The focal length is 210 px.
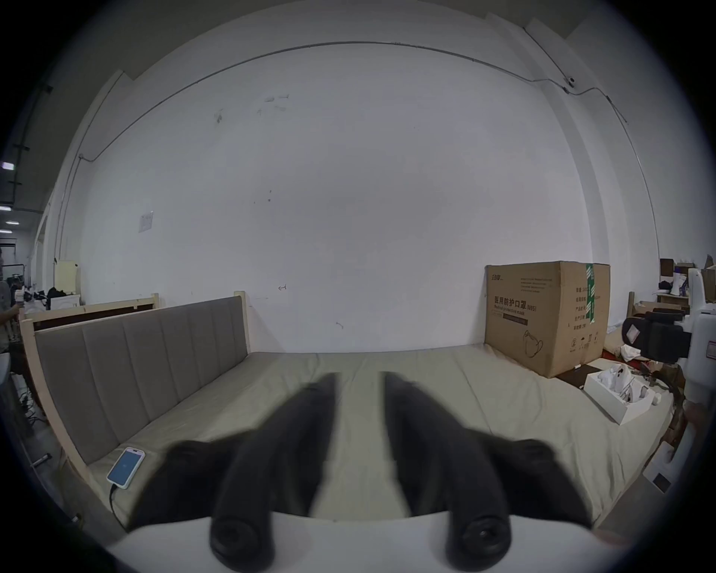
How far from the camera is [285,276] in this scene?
1197 millimetres

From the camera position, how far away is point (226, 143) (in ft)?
3.758

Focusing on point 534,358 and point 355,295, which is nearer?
point 534,358

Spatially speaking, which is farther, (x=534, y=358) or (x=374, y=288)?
(x=374, y=288)

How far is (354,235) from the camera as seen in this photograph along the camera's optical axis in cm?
118.6

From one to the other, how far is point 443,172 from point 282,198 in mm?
1026

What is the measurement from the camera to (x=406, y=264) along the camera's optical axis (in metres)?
1.195

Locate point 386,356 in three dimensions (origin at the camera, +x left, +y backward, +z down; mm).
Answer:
(-152, -1110, 376)

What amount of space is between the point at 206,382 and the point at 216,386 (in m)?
0.065

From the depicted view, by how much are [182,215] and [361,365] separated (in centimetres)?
162.7

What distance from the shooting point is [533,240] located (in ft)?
3.788

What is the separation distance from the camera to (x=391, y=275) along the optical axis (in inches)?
47.17

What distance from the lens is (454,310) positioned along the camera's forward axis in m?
1.208

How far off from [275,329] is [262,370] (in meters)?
0.331

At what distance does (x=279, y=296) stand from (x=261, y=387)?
578mm

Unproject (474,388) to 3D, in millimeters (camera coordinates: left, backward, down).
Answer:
(-446, -673, 388)

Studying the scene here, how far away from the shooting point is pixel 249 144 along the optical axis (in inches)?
45.28

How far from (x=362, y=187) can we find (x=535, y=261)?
130.2 centimetres

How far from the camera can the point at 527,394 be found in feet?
1.801

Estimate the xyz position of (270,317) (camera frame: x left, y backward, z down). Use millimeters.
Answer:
(533, -1207, 183)

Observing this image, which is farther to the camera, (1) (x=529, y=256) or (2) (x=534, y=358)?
(1) (x=529, y=256)
